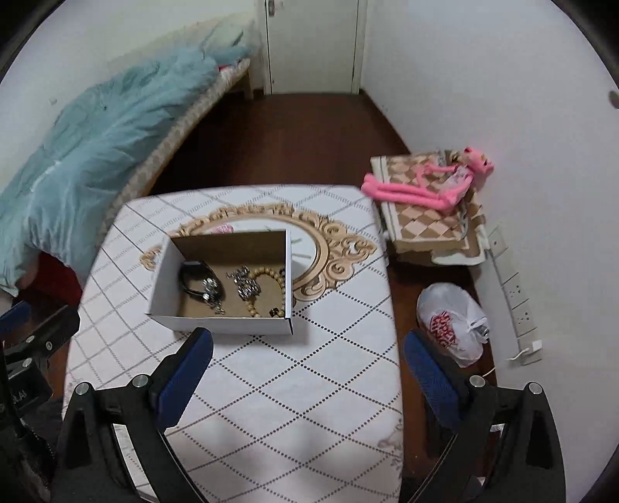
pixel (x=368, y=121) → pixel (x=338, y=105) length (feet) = 1.2
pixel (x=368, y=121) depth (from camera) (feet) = 5.1
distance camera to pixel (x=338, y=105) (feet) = 5.6
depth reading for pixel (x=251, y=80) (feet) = 5.6
